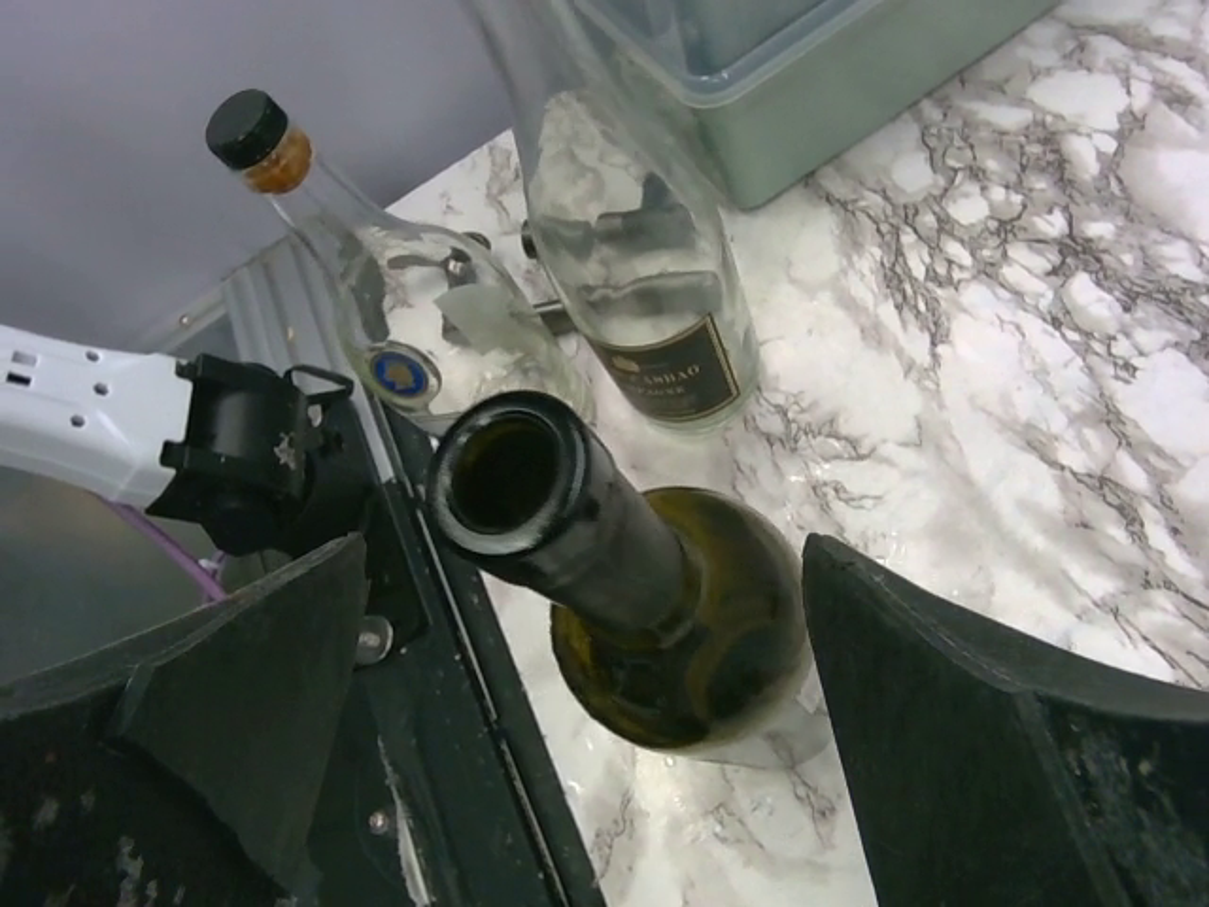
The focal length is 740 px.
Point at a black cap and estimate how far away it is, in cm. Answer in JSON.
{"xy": [246, 131], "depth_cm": 25.2}
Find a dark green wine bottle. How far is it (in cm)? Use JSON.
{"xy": [669, 584], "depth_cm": 15.6}
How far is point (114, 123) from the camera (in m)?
0.510
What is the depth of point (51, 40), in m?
0.461
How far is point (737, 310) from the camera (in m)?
0.358
